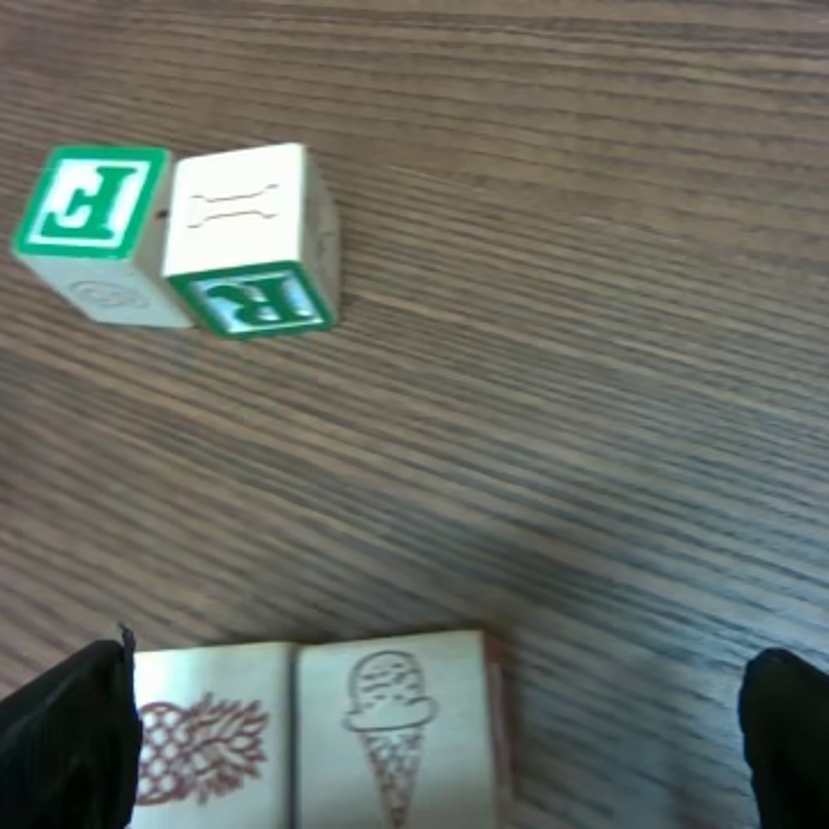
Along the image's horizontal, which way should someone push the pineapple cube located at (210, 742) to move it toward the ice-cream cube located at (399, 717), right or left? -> Right.
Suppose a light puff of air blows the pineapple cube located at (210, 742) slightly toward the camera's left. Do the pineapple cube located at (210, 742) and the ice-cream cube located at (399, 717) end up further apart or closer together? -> Further apart.
